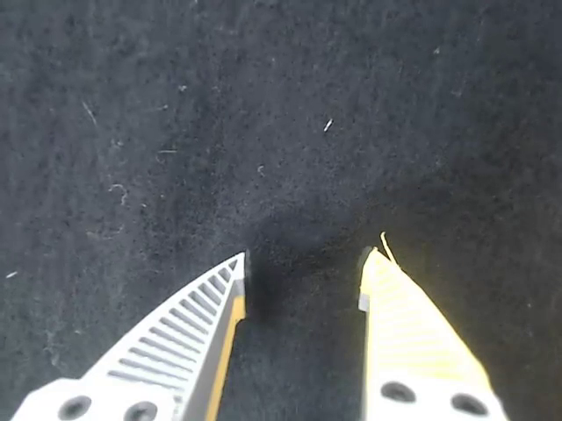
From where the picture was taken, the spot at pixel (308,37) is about 123mm away.
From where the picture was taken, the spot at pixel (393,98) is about 124mm away.
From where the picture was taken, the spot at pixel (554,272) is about 128mm away.
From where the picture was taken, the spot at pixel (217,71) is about 123mm away.
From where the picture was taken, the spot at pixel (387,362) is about 84mm away.
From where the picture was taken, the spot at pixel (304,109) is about 124mm away.
